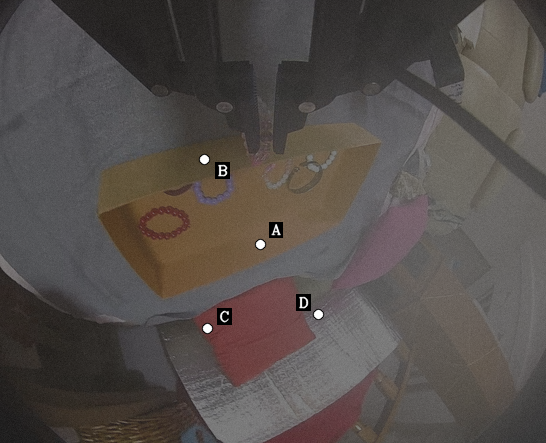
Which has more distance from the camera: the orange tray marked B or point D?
Point D is more distant.
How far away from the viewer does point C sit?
597 mm.
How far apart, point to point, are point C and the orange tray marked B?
644 mm
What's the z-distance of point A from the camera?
354 mm.
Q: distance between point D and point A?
Roughly 740 mm in a straight line.
